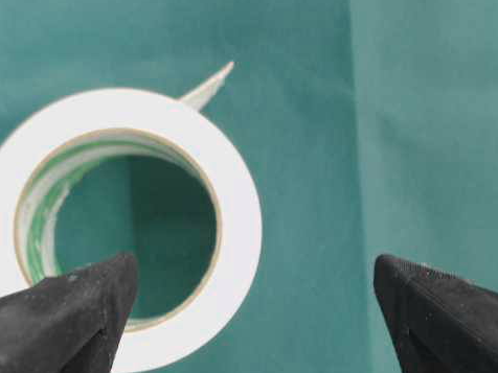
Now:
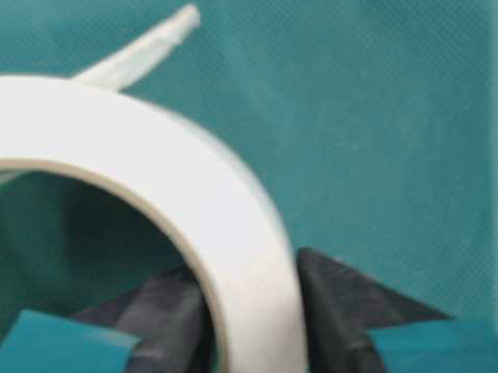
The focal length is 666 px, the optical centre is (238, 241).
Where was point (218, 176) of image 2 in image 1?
[217, 173]
